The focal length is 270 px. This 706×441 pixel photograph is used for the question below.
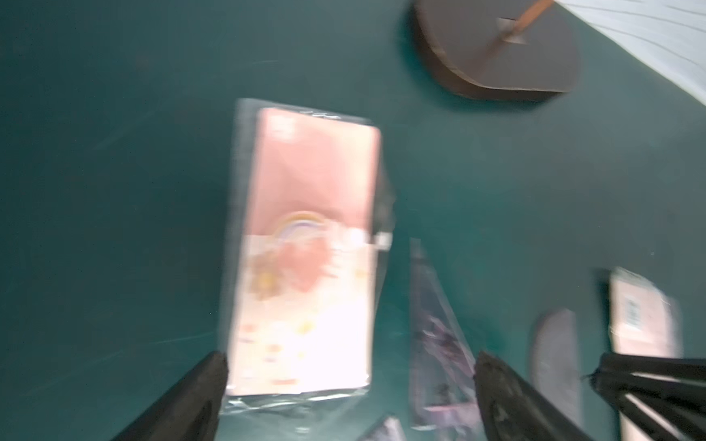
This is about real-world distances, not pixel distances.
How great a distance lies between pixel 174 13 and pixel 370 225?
0.177 meters

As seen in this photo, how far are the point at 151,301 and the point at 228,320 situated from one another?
0.038 meters

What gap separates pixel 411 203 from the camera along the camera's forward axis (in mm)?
206

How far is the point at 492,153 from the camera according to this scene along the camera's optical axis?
0.248 m

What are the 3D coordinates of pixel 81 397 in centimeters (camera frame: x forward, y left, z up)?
(12.3, 12.3, -7.5)

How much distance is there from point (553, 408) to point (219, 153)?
0.182 m

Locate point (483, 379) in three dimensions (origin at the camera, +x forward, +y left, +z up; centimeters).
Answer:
(9.6, -4.6, -5.2)

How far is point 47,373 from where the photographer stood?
12.1cm

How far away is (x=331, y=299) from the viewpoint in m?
0.161

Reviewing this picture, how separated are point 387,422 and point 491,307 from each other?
0.368 feet

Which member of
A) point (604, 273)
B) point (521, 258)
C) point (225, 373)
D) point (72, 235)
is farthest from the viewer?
point (604, 273)

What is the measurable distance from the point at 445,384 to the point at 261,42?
10.01 inches

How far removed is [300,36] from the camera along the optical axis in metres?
0.198

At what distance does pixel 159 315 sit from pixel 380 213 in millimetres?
140

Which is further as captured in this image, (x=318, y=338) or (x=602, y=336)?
(x=602, y=336)

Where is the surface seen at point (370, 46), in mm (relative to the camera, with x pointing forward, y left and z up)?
(220, -14, 132)

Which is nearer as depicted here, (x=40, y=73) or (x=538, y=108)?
(x=40, y=73)

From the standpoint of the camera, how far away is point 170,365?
0.137 m

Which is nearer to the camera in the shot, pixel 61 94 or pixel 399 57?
pixel 61 94

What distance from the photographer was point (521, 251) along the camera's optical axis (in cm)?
23.8

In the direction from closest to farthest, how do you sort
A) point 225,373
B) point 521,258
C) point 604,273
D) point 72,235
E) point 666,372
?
point 225,373 → point 72,235 → point 666,372 → point 521,258 → point 604,273

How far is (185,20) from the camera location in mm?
170

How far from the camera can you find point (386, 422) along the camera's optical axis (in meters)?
0.169
